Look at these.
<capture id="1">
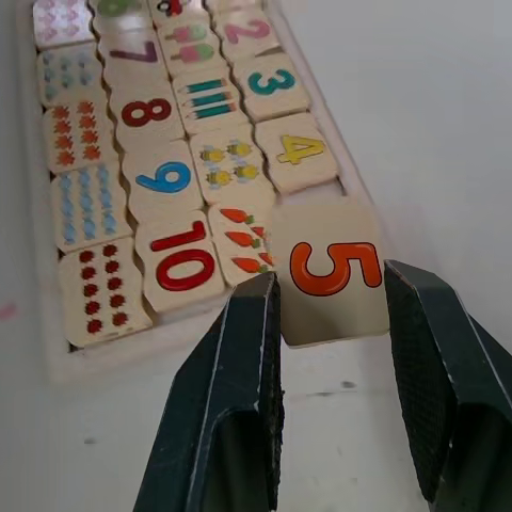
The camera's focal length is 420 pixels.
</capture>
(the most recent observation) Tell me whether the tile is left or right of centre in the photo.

left

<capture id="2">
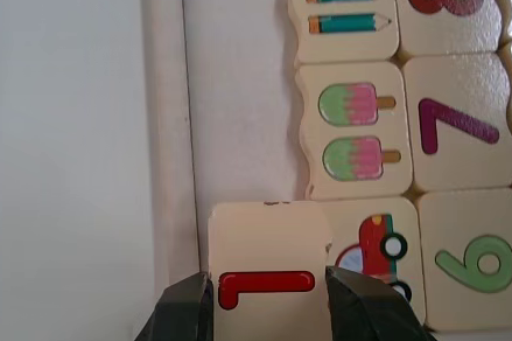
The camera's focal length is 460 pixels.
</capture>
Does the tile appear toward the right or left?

right

